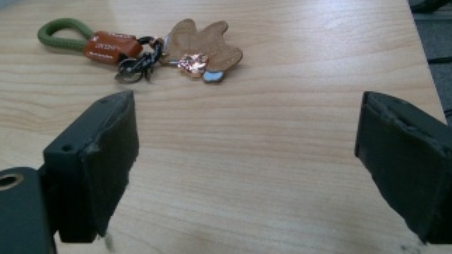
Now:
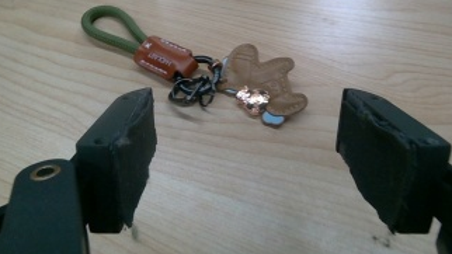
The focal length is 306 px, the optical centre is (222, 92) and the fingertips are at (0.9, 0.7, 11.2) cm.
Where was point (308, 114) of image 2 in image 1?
[248, 67]
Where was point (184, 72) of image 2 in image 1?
[128, 54]
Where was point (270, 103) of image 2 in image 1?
[208, 63]
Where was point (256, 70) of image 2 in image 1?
[194, 39]
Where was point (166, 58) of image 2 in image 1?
[111, 45]
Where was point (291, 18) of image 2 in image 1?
out of view
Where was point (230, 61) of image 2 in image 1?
[171, 37]
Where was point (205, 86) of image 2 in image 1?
[147, 61]
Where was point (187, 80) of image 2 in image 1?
[131, 60]
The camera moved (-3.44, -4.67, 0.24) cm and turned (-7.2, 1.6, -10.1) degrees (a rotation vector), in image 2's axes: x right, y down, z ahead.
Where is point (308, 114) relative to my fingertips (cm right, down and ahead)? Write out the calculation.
Same point in image 1: (248, 67)
Lens distortion: small
Corrected for the turn = (248, 67) rotated by (7.2, -1.6, 10.1) degrees = (247, 32)
Shift in y = 32 - 114 = -82 px
Pixels from centre = 32 - 92 = -60 px
Depth = (focal length × move down - pixels from centre × move ahead) / shift = (306 × (-4.67) - (-60) × 0.24) / (-82) = (-1429.02 - (-14.4)) / (-82) = -1414.62 / (-82) = 17.3 cm
Right of the camera = (x - centre x) × depth / focal length = (308 - 222) × 17.3 / 306 = 4.9 cm
Down from the camera = (y - centre y) × depth / focal length = (114 - 92) × 17.3 / 306 = 1.2 cm
From the fingertips = (right, down, depth) - fingertips = (4.9, 1.2, 17.3) - (0.9, 0.7, 11.2) = (4.0, 0.5, 6.1) cm
Between the fingers? no
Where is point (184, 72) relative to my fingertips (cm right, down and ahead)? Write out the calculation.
Same point in image 1: (128, 54)
Lens distortion: small
Corrected for the turn = (128, 54) rotated by (7.2, -1.6, 10.1) degrees = (128, -4)
Shift in y = -4 - 72 = -76 px
Pixels from centre = -4 - 92 = -96 px
Depth = (focal length × move down - pixels from centre × move ahead) / shift = (306 × (-4.67) - (-96) × 0.24) / (-76) = (-1429.02 - (-23.04)) / (-76) = -1405.98 / (-76) = 18.5 cm
Right of the camera = (x - centre x) × depth / focal length = (184 - 222) × 18.5 / 306 = -2.3 cm
Down from the camera = (y - centre y) × depth / focal length = (72 - 92) × 18.5 / 306 = -1.2 cm
From the fingertips = (right, down, depth) - fingertips = (-2.3, -1.2, 18.5) - (0.9, 0.7, 11.2) = (-3.2, -1.9, 7.3) cm
Between the fingers? no
